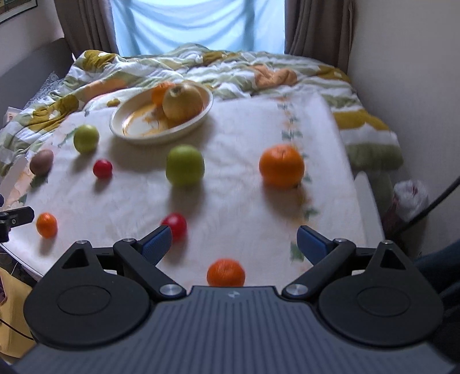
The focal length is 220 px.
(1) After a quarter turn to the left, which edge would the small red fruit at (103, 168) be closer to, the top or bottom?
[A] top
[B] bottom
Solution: B
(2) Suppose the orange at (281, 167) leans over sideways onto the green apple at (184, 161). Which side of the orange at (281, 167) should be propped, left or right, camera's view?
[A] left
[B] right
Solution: A
